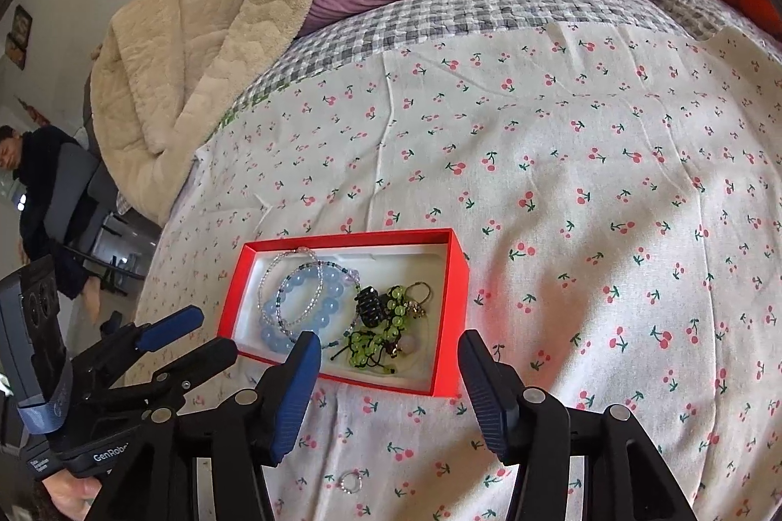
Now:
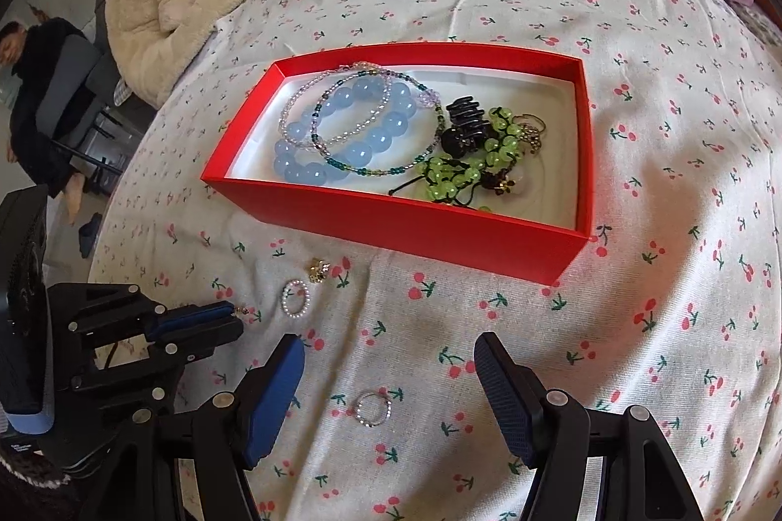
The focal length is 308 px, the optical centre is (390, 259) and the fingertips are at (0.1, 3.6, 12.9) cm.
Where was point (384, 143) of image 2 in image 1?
[324, 322]
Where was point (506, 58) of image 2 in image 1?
[399, 238]
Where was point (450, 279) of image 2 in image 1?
[387, 399]
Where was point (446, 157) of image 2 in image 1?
[362, 330]
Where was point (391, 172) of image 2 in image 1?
[330, 345]
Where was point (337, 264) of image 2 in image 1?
[317, 391]
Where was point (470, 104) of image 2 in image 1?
[370, 294]
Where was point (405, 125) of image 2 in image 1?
[336, 305]
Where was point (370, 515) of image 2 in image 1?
out of view
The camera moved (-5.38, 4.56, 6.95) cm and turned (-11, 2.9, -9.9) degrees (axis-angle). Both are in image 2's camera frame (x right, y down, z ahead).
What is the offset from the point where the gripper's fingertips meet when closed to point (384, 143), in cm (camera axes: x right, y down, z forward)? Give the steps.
Same point in image 1: (324, 322)
Lens distortion: small
Without the rotation = (324, 322) rotated by (11, -2.9, 9.9) degrees = (304, 249)
Shift in y = 249 - 143 = 106 px
Pixels from centre = 249 - 259 = -10 px
Depth = (focal length * move down - pixels from centre * move ahead) / shift = (308 * 4.56 - (-10) * 6.95) / 106 = (1404.48 - (-69.5)) / 106 = 1473.98 / 106 = 13.9 cm
Right of the camera: about -0.3 cm
Down from the camera: about -5.5 cm
Offset = (right, down, depth) - fingertips = (-0.3, -5.5, 13.9) - (0.1, 3.6, 12.9) = (-0.4, -9.1, 1.0) cm
Would closing now pinch that exact spot? no
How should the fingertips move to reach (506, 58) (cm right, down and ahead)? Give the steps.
Same point in image 1: (399, 238)
Lens distortion: too large to triangulate
Depth by eye: about 11.3 cm
Right of the camera: about 5.4 cm
Down from the camera: about -9.3 cm
Offset = (right, down, depth) - fingertips = (5.4, -9.3, 11.3) - (0.1, 3.6, 12.9) = (5.3, -12.9, -1.6) cm
Would closing now pinch that exact spot? no
